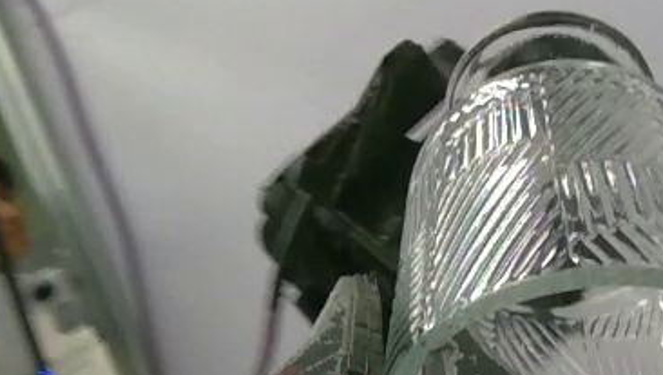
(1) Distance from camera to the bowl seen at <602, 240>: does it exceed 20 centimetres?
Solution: Nope
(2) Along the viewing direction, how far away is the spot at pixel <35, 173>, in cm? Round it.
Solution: 83 centimetres
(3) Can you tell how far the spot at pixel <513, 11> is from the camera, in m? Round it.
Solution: 0.74 metres
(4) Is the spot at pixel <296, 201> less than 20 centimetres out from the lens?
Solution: Nope
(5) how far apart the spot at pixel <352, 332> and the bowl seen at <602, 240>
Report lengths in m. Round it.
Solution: 0.04 metres
